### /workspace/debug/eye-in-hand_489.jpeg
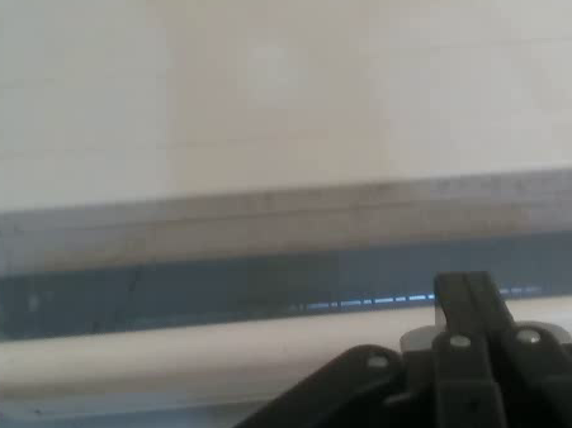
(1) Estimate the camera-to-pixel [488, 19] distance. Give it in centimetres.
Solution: About 28.3 cm.
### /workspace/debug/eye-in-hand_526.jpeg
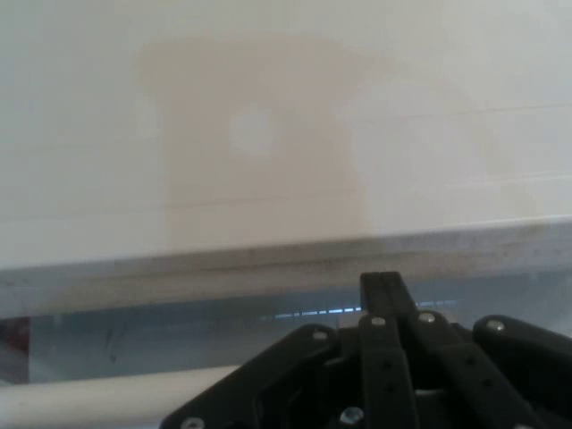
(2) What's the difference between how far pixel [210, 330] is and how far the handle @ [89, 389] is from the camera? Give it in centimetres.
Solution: About 27.9 cm.
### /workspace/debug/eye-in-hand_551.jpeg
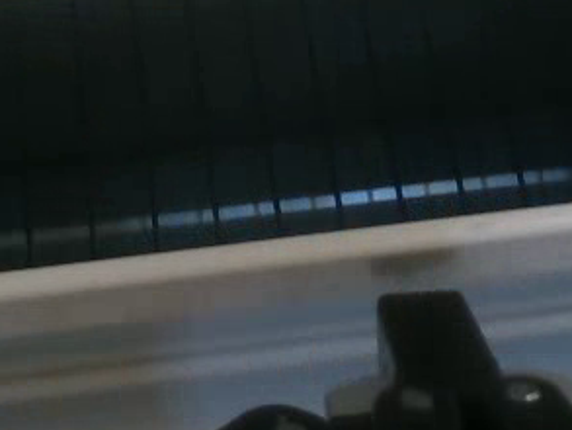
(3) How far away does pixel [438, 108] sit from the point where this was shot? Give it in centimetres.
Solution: About 48.0 cm.
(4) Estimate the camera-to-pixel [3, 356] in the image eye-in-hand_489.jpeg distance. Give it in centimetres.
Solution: About 25.9 cm.
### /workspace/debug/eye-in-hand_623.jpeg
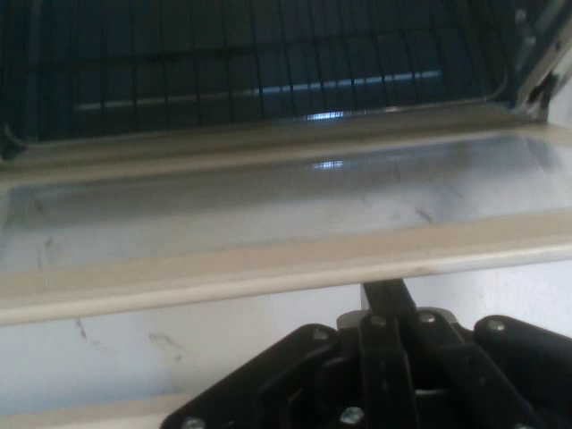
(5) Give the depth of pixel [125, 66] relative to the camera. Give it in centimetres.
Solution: About 43.4 cm.
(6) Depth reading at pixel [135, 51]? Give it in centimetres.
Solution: About 43.7 cm.
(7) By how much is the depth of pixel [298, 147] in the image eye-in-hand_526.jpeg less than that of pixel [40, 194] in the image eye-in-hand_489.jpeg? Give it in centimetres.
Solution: 4.2 cm.
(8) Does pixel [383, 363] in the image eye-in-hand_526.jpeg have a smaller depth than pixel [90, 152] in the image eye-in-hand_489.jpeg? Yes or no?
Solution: Yes.
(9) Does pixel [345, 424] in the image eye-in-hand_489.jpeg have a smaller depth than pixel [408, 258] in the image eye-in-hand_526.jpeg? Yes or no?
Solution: Yes.
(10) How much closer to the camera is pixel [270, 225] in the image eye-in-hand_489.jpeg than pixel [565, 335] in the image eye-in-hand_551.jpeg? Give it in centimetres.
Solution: 18.1 cm.
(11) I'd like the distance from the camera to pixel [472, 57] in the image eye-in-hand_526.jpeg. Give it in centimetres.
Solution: About 24.2 cm.
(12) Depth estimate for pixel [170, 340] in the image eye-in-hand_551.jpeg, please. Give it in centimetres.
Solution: About 44.7 cm.
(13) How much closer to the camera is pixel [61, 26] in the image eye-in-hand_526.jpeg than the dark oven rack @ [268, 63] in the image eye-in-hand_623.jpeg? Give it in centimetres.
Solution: 18.1 cm.
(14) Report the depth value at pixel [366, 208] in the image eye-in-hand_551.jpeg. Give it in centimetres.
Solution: About 46.7 cm.
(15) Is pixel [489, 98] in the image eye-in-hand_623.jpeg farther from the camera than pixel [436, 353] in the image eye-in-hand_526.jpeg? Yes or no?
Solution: Yes.
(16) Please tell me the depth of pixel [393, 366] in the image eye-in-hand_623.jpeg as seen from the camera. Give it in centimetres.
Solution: About 11.1 cm.
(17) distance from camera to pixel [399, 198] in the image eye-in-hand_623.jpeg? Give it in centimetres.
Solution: About 40.9 cm.
